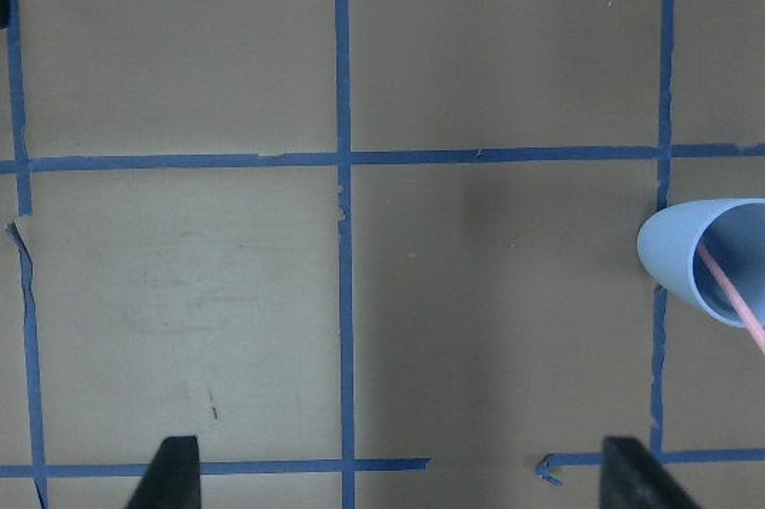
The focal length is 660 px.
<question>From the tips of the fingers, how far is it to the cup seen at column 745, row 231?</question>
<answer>397 millimeters</answer>
